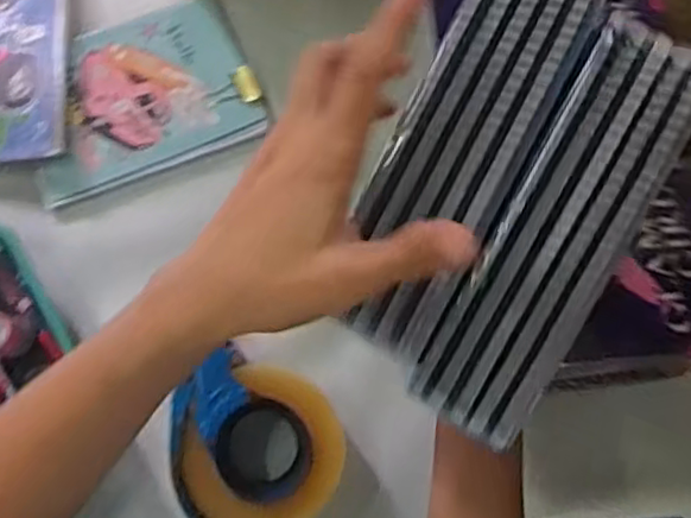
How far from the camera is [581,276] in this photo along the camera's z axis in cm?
35.0

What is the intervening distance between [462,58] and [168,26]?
0.470 meters

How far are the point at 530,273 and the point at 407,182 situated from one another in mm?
70

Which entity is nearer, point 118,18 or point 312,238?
point 312,238

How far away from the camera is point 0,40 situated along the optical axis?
2.346ft

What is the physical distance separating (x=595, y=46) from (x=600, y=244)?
89 mm

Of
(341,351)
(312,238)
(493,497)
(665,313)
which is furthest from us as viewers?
(341,351)

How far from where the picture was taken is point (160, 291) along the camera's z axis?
12.35 inches

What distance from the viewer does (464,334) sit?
0.359 m

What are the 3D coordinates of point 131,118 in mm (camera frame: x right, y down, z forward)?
(-208, -137, 718)

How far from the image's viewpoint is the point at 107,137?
71.8 cm

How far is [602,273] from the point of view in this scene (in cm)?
34.7

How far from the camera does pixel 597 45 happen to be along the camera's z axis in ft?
1.123

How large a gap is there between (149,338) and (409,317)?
11.7cm

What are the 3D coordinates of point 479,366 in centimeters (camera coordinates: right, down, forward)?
(6.1, 4.9, 35.9)

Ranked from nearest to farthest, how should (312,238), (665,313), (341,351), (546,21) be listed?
(312,238)
(546,21)
(665,313)
(341,351)

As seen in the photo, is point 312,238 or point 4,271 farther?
point 4,271

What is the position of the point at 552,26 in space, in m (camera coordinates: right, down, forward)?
(0.095, -0.106, 0.345)

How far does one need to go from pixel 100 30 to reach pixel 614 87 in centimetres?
56.0

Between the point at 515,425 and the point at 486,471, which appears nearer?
the point at 515,425

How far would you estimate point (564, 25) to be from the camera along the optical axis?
345 mm

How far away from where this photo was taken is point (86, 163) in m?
0.712

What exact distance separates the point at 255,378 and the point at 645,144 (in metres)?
0.381
